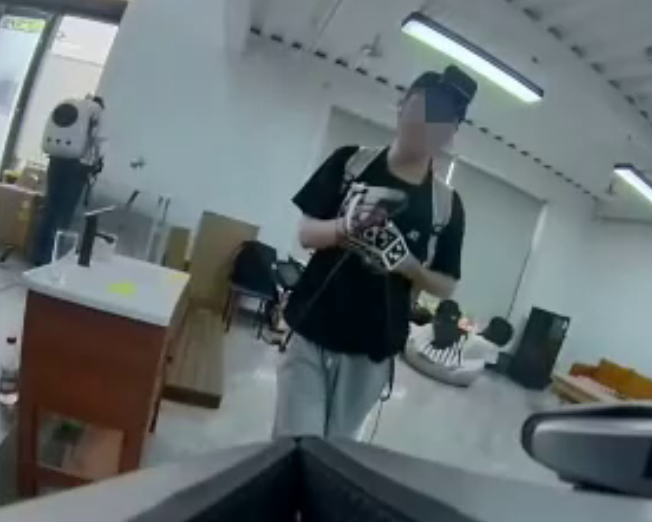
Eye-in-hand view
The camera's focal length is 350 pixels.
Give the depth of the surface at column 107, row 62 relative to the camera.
I'd say 295 centimeters.
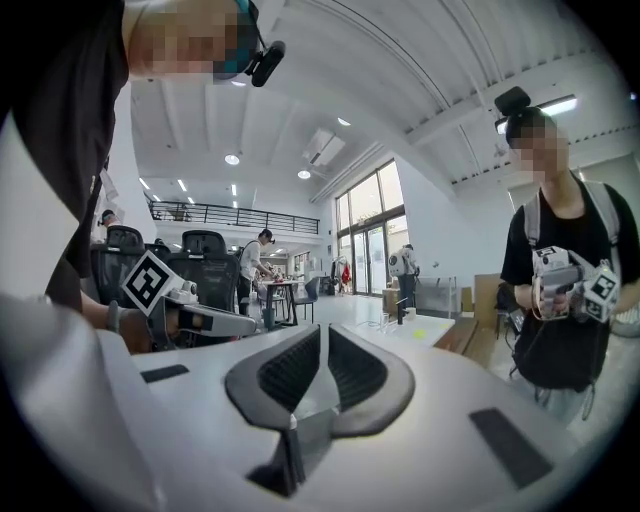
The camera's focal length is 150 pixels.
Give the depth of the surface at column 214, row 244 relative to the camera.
I'd say 84 centimeters.
